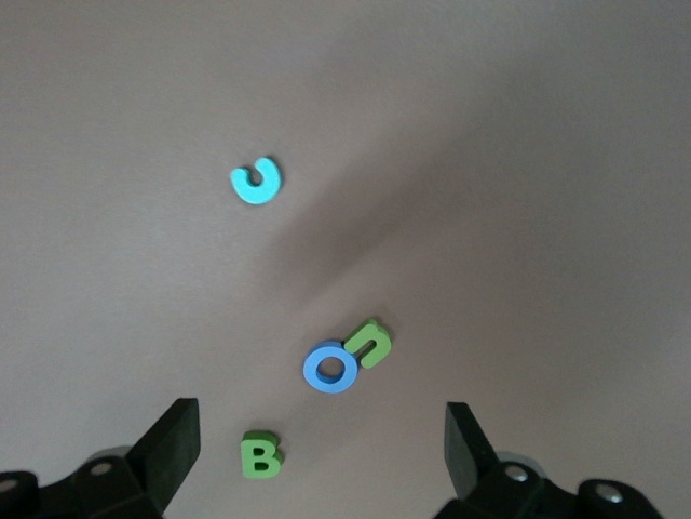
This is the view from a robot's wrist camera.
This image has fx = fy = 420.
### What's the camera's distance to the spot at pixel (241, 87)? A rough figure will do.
216 mm from the camera.

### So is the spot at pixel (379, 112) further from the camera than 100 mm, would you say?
yes

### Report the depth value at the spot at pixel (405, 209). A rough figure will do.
It's roughly 237 mm from the lens.

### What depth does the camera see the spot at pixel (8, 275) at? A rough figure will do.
Roughly 241 mm.

